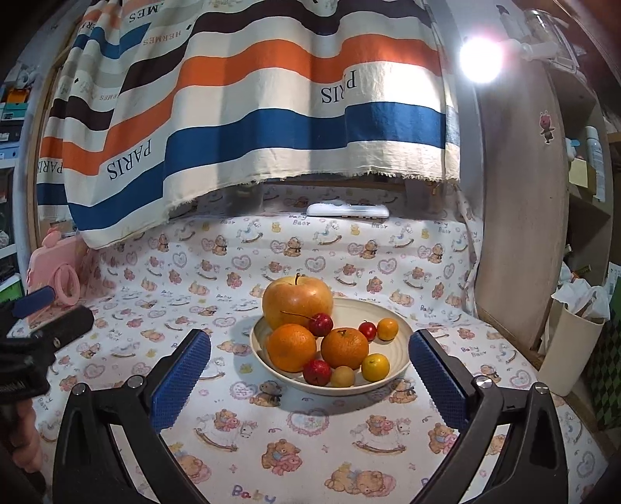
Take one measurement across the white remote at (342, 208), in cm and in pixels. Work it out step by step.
Real size ~ 13.7 cm
Edge pixels: (308, 207), (388, 210)
Size in the image = sqrt((388 - 308)**2 + (210 - 207)**2) = 80 px
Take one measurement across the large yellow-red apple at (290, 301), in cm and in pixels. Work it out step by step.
Real size ~ 8.3 cm
Edge pixels: (262, 302), (333, 300)
Size in the image = sqrt((333 - 262)**2 + (302 - 300)**2) = 71 px
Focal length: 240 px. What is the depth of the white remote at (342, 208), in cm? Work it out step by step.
Depth = focal length * real size / size in the image = 240 * 13.7 / 80 = 41.1 cm
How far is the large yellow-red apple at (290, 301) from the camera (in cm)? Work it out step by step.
Depth = focal length * real size / size in the image = 240 * 8.3 / 71 = 28.1 cm
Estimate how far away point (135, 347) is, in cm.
24.3
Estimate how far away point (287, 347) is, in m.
0.22
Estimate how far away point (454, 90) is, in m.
0.26
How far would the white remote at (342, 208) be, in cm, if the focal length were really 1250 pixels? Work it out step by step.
Depth = focal length * real size / size in the image = 1250 * 13.7 / 80 = 214.1 cm
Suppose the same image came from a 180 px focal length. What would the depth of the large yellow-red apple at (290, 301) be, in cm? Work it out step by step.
Depth = focal length * real size / size in the image = 180 * 8.3 / 71 = 21.0 cm
